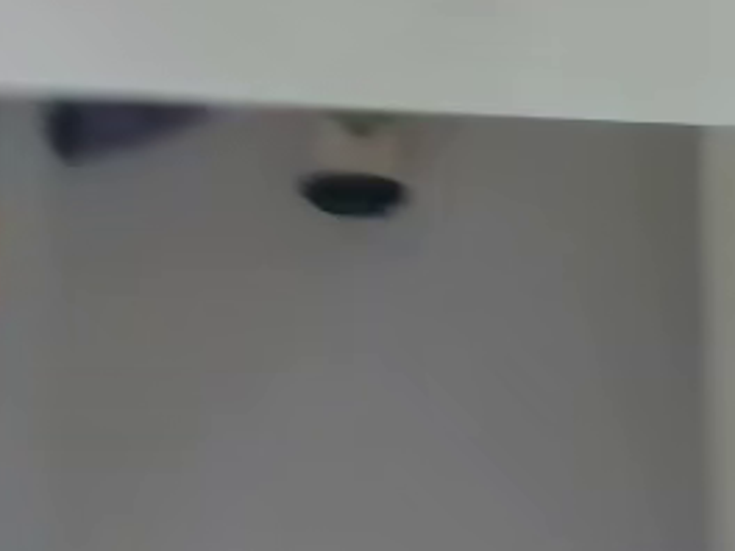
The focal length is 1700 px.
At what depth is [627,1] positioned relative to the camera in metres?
0.451

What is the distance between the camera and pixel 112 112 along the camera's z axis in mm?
1426

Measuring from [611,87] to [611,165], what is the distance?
83.5 centimetres

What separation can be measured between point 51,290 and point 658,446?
1.656 feet

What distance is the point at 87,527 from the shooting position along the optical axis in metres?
1.415

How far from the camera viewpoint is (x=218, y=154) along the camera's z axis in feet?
4.658

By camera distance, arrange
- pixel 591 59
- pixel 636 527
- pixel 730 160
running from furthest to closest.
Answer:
1. pixel 636 527
2. pixel 730 160
3. pixel 591 59

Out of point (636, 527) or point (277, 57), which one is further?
point (636, 527)

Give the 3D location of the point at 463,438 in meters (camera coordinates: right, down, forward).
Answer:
(0.078, 0.132, 1.390)

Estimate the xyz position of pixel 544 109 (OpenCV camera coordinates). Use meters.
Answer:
(0.061, -0.058, 0.594)

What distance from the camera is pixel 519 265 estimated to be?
1.390m

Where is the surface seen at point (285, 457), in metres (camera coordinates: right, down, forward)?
(-0.064, 0.145, 1.403)

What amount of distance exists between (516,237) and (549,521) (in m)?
0.229

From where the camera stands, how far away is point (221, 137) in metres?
1.420

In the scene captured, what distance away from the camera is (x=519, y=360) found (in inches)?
54.62

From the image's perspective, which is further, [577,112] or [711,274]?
[711,274]

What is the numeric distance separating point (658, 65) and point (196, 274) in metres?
0.927

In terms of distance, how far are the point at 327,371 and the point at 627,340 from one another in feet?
0.803

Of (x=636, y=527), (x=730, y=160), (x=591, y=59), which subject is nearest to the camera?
(x=591, y=59)

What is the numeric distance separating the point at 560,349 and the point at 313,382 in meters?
0.202

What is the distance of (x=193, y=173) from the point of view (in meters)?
1.421

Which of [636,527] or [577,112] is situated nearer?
[577,112]

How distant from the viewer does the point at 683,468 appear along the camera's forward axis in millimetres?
1367
